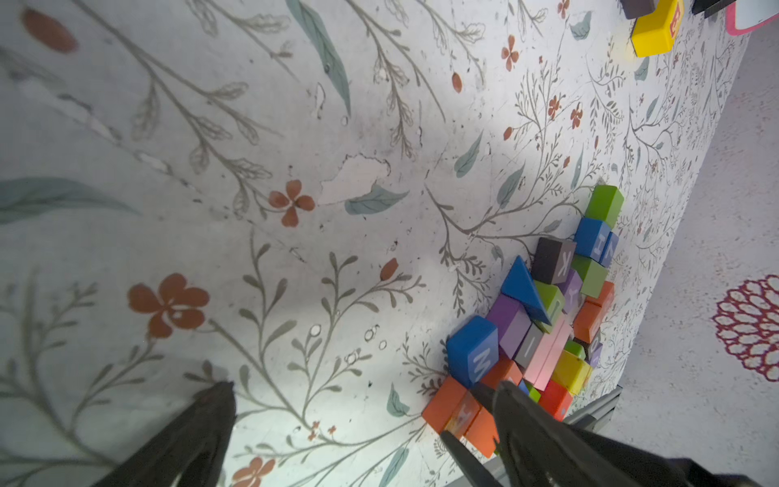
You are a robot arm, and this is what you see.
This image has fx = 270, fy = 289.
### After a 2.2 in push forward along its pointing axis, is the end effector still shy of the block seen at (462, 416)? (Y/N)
N.

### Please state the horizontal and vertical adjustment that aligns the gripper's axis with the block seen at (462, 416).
2.1 in right, 3.1 in down.

